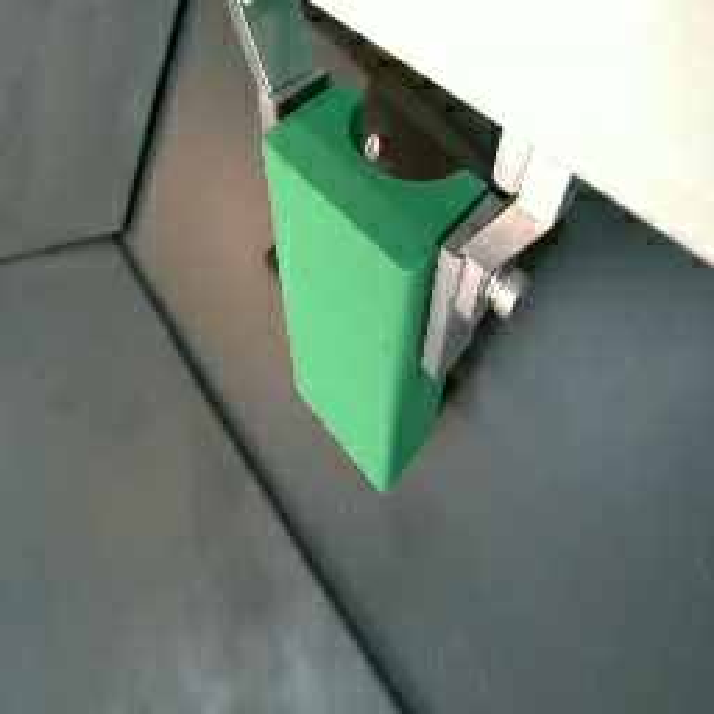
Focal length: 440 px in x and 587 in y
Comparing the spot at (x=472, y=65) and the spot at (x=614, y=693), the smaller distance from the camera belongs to the spot at (x=472, y=65).
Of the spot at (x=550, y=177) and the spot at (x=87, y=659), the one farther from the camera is the spot at (x=87, y=659).
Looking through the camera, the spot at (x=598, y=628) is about 21.3cm away.
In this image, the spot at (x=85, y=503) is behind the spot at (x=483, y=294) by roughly 21.7cm.
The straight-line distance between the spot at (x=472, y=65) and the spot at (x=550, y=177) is 2.6cm.
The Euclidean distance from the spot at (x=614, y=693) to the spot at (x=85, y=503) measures 34.8cm.
